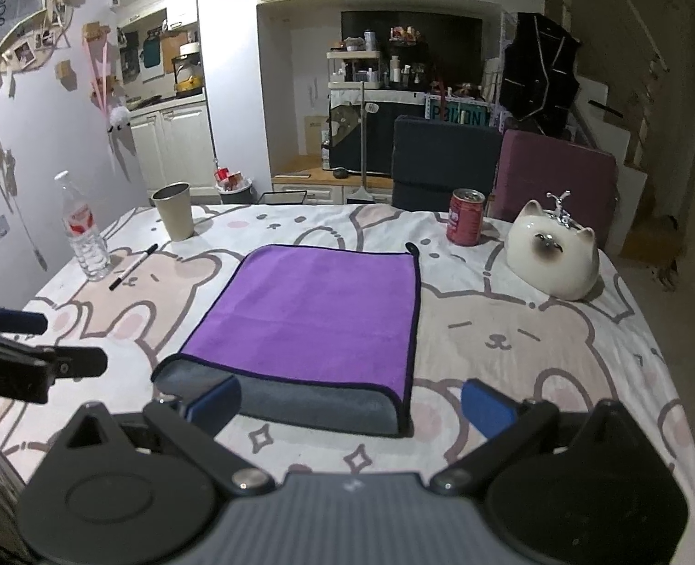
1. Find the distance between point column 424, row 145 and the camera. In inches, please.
Close to 44.1 in.
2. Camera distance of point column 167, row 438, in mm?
Roughly 67 mm from the viewpoint.
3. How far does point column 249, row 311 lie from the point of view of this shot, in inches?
Approximately 18.2 in.
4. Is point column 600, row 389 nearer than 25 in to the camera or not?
yes
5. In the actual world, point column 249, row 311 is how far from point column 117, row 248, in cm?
approx 43.1 cm
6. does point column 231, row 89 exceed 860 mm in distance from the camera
yes
